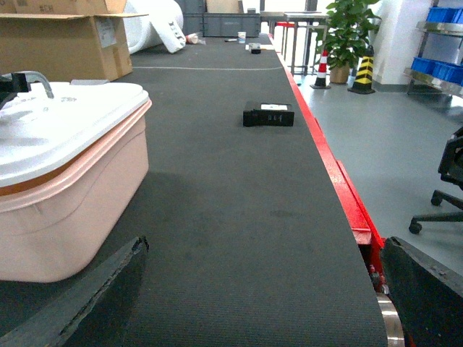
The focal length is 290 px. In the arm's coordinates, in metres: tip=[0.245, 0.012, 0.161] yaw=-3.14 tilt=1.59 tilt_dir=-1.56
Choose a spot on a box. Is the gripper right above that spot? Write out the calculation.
Box: at (66, 217)
Spot straight below the gripper: below the picture
Gap right in the picture ~ -0.185 m
Gap up in the picture ~ 0.156 m
Picture right, in the arm's axes = (cos(yaw), sin(yaw)) = (cos(-3.14), sin(-3.14)) = (-1.000, -0.002)
Picture up, in the arm's axes = (-sin(yaw), cos(yaw)) = (0.002, -1.000)
Move = gap right * picture right + gap up * picture up = -0.185 * (-1.000, -0.002) + 0.156 * (0.002, -1.000) = (0.185, -0.156) m
Goal = tip + move = (0.245, 0.012) + (0.185, -0.156) = (0.430, -0.144) m
Distance to move = sqrt(0.185**2 + (-0.156)**2) = 0.242 m
Lined up (within 0.02 m)? 0.242 >= 0.02, so no
